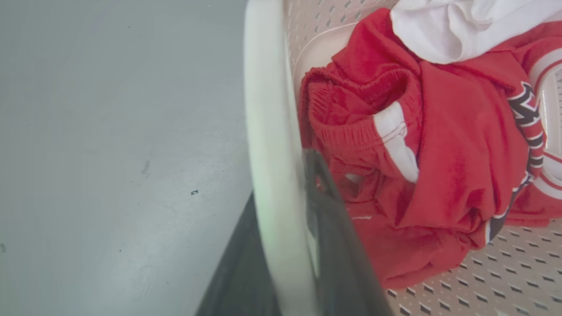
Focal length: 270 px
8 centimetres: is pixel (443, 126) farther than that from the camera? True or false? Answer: True
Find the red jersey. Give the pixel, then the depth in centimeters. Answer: (446, 160), 19 centimetres
